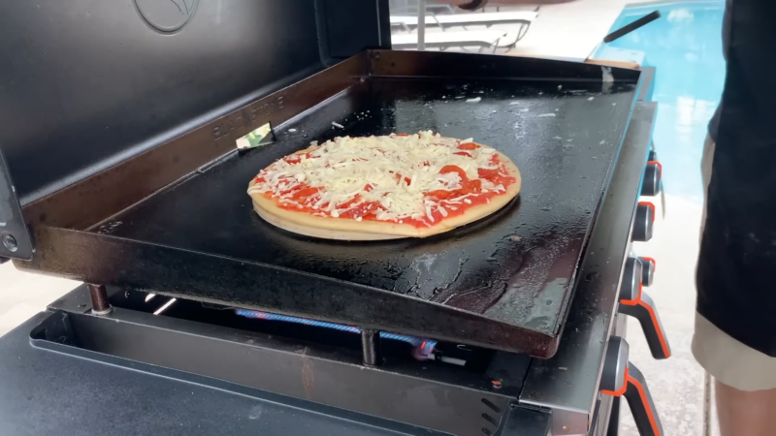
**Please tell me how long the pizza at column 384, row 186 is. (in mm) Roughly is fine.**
317 mm

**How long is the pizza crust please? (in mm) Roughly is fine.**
283 mm

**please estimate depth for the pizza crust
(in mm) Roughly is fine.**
905 mm

